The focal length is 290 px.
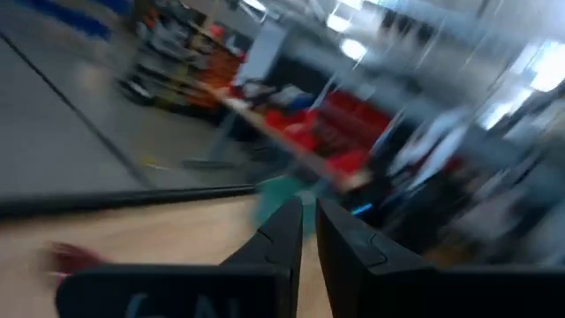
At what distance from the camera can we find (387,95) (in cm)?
422.7

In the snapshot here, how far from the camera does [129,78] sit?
3.774 meters

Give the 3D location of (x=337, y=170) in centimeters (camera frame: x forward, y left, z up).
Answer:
(226.2, -42.1, -7.3)

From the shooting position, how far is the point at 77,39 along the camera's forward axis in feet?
13.027

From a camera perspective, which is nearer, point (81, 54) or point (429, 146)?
point (429, 146)

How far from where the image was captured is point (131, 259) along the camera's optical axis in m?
0.336

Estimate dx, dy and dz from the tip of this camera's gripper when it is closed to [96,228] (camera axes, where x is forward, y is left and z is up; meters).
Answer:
(0.240, 0.241, -0.063)

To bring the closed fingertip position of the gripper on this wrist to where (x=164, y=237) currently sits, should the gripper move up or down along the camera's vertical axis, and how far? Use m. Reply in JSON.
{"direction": "down", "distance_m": 0.088}

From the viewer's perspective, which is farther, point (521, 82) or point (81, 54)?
point (81, 54)

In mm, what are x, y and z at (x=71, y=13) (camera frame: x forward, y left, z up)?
(3845, 2888, 2011)

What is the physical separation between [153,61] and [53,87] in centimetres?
121.7

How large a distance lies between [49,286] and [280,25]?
16.202 ft

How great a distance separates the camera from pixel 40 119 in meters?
2.240

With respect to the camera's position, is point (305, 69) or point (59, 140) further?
point (305, 69)

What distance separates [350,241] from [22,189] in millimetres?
2013

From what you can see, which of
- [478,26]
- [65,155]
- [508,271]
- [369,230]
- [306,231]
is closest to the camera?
[508,271]

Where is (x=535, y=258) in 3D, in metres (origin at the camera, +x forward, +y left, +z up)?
(2.508, -2.226, -0.857)

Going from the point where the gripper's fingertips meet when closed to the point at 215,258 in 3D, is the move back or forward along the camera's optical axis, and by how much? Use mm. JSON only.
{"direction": "forward", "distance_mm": 310}

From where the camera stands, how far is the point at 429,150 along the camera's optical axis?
2.186m

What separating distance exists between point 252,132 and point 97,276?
4573mm

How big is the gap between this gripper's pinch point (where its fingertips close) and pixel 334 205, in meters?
0.016

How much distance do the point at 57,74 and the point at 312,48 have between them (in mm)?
3439

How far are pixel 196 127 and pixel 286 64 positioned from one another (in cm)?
173.6

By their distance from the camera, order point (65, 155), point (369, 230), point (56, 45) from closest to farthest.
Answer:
1. point (369, 230)
2. point (65, 155)
3. point (56, 45)

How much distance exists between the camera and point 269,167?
13.050 ft

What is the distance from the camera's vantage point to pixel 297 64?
179.60 inches

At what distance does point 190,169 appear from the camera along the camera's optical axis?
286.4cm
